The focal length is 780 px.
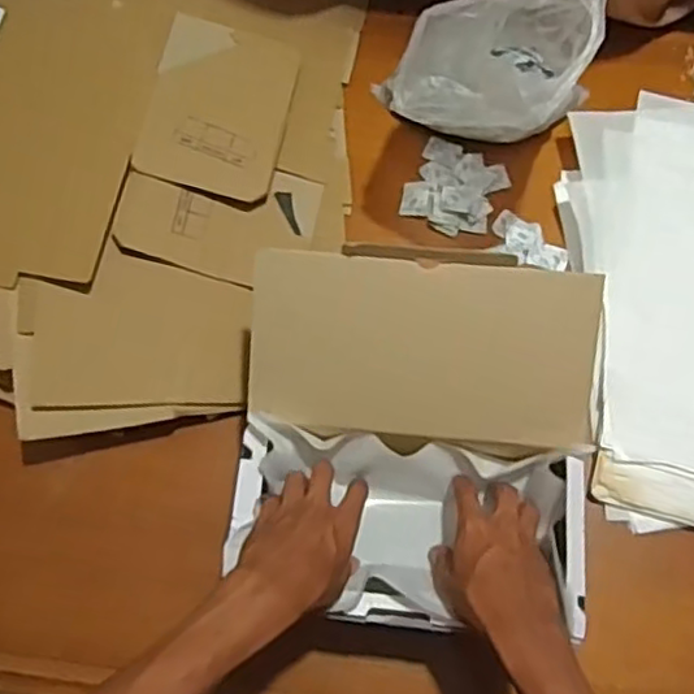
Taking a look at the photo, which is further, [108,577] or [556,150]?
[556,150]

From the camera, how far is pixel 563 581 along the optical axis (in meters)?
0.587

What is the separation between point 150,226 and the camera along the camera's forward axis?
74.3 cm

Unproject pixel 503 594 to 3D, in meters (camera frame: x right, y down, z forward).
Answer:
(0.107, 0.169, 0.535)

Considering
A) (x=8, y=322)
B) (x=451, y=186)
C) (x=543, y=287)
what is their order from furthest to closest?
(x=451, y=186)
(x=8, y=322)
(x=543, y=287)

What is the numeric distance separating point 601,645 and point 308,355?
14.16 inches

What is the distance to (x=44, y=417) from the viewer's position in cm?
70.4

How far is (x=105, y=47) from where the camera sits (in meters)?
0.777

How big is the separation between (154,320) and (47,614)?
0.942 ft

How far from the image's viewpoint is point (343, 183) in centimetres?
82.5

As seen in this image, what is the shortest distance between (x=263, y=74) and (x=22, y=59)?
0.237 m

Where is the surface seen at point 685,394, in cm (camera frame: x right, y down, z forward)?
(32.2, 4.5, 74.1)

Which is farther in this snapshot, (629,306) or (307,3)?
(307,3)

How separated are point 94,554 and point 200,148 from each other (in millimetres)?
404

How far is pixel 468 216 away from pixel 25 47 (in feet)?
1.565

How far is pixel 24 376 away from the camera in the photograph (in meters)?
0.707

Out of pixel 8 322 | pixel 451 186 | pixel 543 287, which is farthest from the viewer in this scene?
pixel 451 186

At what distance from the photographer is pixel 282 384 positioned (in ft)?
2.137

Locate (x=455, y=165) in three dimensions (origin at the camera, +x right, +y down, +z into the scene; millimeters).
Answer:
(115, -193, 825)

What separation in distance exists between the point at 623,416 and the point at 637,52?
43.1 centimetres

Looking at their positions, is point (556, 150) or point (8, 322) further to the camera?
point (556, 150)

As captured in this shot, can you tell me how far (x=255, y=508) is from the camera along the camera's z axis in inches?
24.56

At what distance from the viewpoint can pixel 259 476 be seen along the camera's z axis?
639 millimetres
